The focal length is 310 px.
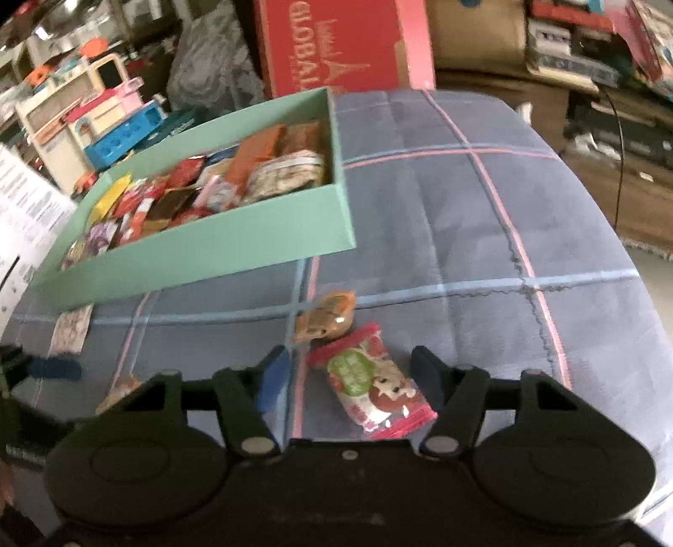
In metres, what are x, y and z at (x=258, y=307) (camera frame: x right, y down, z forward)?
(-0.064, 0.021, 0.216)

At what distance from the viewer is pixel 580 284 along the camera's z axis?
0.584 feet

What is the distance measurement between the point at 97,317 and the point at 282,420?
0.242 metres

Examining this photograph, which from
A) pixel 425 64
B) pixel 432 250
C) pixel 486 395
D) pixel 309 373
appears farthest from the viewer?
pixel 425 64

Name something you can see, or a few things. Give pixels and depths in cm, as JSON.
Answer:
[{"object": "cloth", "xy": [484, 236], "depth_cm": 21.8}, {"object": "red-and-green packet", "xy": [372, 385], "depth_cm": 13.4}, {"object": "orange-brown packet", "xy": [326, 316], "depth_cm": 18.0}, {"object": "red carton", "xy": [337, 46], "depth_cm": 47.2}]

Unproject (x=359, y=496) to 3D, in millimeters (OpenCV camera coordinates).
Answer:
(2, 36, 43)

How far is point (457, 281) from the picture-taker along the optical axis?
0.644 ft

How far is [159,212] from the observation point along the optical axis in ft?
0.959

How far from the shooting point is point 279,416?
16.4 cm

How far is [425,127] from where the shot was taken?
0.339m

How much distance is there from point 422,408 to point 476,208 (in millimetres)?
173

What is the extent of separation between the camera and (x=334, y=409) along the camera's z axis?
161 mm

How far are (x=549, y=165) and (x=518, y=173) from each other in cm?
5.4

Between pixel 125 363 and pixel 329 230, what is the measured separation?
0.202m

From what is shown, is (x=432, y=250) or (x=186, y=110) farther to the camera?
(x=186, y=110)

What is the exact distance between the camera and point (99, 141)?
0.657 meters

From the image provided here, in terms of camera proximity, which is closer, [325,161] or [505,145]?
[325,161]

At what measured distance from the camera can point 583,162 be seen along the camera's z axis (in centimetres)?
53.5
